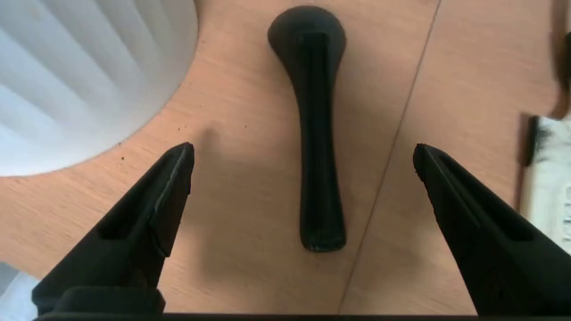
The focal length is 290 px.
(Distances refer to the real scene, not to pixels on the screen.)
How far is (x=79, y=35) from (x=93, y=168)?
0.304 ft

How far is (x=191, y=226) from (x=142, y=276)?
0.092 meters

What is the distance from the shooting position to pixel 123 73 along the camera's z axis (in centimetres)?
13.5

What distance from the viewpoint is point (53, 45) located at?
106mm

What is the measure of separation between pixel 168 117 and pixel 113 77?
0.148 ft

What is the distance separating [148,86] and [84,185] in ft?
0.241

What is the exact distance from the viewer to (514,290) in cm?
6.9

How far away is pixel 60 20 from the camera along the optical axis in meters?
0.100

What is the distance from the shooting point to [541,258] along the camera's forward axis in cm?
6.9

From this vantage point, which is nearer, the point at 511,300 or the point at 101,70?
the point at 511,300

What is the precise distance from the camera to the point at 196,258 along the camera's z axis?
162mm

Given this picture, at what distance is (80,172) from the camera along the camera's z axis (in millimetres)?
174

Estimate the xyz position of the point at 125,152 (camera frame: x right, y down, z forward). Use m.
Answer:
(-0.096, -0.005, 0.175)

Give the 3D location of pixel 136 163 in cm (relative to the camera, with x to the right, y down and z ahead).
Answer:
(-8.9, 0.2, 17.4)

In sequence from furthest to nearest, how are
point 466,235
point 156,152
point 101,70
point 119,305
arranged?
point 156,152
point 101,70
point 466,235
point 119,305

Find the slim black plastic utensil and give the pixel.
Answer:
(310, 134)

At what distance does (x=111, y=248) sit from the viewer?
0.233 feet

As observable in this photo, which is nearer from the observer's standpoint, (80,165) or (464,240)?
(464,240)
